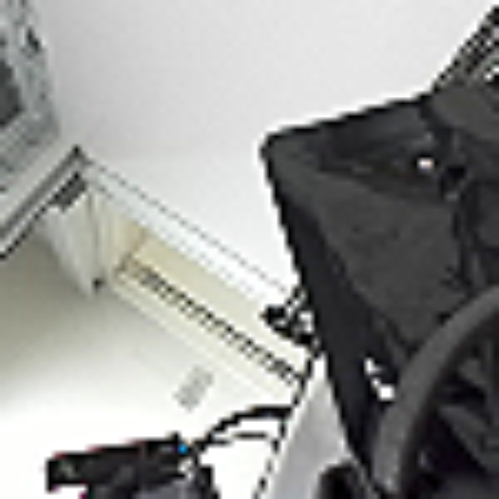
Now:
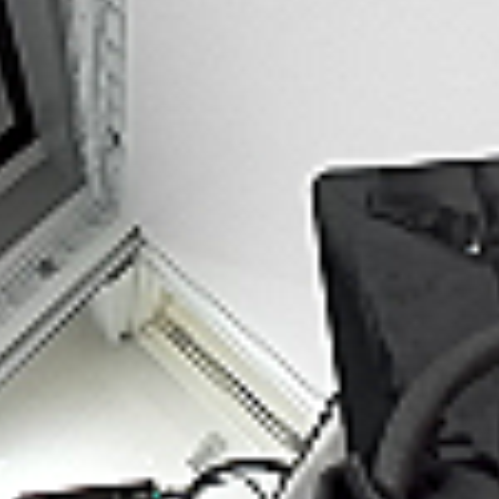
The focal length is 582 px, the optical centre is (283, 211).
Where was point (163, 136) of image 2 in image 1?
[74, 25]
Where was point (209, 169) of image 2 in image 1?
[120, 47]
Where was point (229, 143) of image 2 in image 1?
[129, 8]
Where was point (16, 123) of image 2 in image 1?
out of view
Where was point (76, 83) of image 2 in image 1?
out of view
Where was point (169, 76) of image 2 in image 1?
out of view
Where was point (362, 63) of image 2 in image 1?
out of view
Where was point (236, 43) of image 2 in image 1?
out of view
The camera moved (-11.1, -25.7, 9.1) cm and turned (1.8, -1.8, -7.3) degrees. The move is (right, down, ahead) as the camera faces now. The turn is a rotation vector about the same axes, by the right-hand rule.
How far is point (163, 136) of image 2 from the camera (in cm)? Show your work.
In image 1: (74, 25)
Lens distortion: small
With the camera's turn undone = (74, 25) rotated by (-1.8, 1.8, 7.3) degrees = (120, 23)
Disparity in y = 23 - 136 = -113 px
Pixels from centre = 23 - 211 = -188 px
Depth = (focal length · move down - pixels from centre · move ahead) / disparity = (582 · (-25.7) - (-188) · 9.1) / (-113) = (-14957.4 - (-1710.8)) / (-113) = -13246.6 / (-113) = 117.2 cm
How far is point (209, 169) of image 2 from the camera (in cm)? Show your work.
In image 1: (120, 47)
Lens distortion: small
With the camera's turn undone = (120, 47) rotated by (-1.8, 1.8, 7.3) degrees = (161, 50)
Disparity in y = 50 - 169 = -119 px
Pixels from centre = 50 - 211 = -161 px
Depth = (focal length · move down - pixels from centre · move ahead) / disparity = (582 · (-25.7) - (-161) · 9.1) / (-119) = (-14957.4 - (-1465.1)) / (-119) = -13492.3 / (-119) = 113.4 cm
